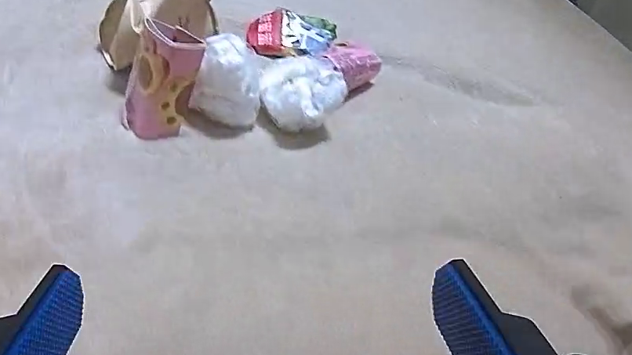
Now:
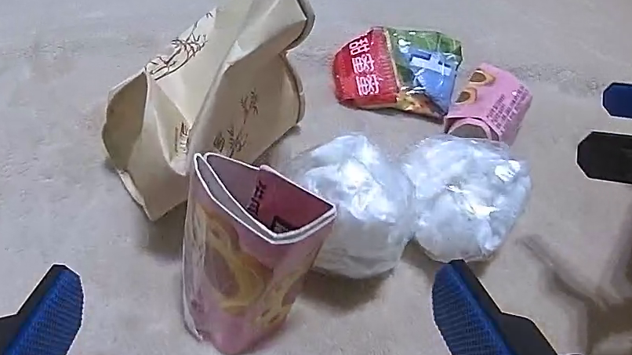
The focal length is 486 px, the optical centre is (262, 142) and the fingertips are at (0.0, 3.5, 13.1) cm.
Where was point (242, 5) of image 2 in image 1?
out of view
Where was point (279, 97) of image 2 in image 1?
[203, 25]
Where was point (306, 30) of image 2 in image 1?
out of view
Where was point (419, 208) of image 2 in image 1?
[269, 88]
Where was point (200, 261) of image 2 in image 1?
[137, 70]
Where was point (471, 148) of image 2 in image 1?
[308, 60]
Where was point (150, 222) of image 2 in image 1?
[115, 72]
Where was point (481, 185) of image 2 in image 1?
[309, 78]
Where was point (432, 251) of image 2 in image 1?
[276, 117]
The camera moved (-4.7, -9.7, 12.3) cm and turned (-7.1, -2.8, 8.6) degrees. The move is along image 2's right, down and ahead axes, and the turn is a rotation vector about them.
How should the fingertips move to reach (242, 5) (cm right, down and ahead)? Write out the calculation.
In image 1: out of view, so can't triangulate
Depth ~ 16.9 cm
Right of the camera = (x - centre x) * depth / focal length = (242 - 262) * 16.9 / 486 = -0.7 cm
Down from the camera = (y - centre y) * depth / focal length = (5 - 142) * 16.9 / 486 = -4.8 cm
From the fingertips = (right, down, depth) - fingertips = (-0.7, -4.8, 16.9) - (0.0, 3.5, 13.1) = (-0.7, -8.3, 3.8) cm
If I closed now, would that point be between the fingertips? no
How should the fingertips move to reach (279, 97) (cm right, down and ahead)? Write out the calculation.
In image 1: (203, 25)
Lens distortion: small
Without the rotation = (203, 25) rotated by (7.1, 2.8, -8.6) degrees = (203, -31)
Shift in y = -31 - 97 = -128 px
Pixels from centre = -31 - 142 = -173 px
Depth = (focal length * move down - pixels from centre * move ahead) / shift = (486 * (-9.7) - (-173) * 12.3) / (-128) = (-4714.2 - (-2127.9)) / (-128) = -2586.3 / (-128) = 20.2 cm
Right of the camera = (x - centre x) * depth / focal length = (279 - 262) * 20.2 / 486 = 0.7 cm
Down from the camera = (y - centre y) * depth / focal length = (97 - 142) * 20.2 / 486 = -1.9 cm
From the fingertips = (right, down, depth) - fingertips = (0.7, -1.9, 20.2) - (0.0, 3.5, 13.1) = (0.7, -5.4, 7.1) cm
If I closed now, would that point be between the fingertips? no
